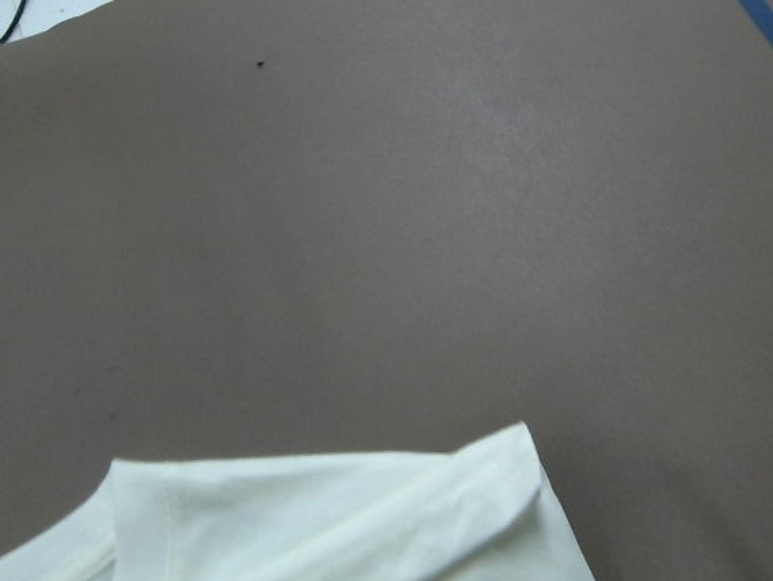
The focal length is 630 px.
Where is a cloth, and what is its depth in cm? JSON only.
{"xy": [463, 530], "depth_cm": 21.6}
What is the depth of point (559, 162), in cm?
26.5
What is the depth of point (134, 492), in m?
0.242
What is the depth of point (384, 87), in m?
0.289
